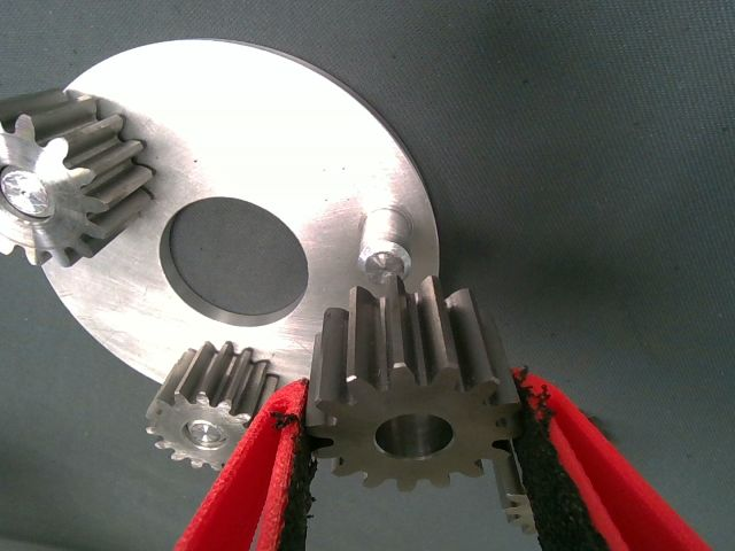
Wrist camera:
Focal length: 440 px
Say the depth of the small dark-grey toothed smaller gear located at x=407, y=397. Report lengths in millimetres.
77

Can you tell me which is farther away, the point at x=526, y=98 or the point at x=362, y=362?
point at x=526, y=98

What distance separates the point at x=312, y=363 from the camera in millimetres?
88

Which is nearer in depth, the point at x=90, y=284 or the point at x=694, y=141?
point at x=694, y=141

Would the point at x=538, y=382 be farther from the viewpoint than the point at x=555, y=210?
No.

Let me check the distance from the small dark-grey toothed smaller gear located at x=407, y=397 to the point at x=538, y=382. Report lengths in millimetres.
25

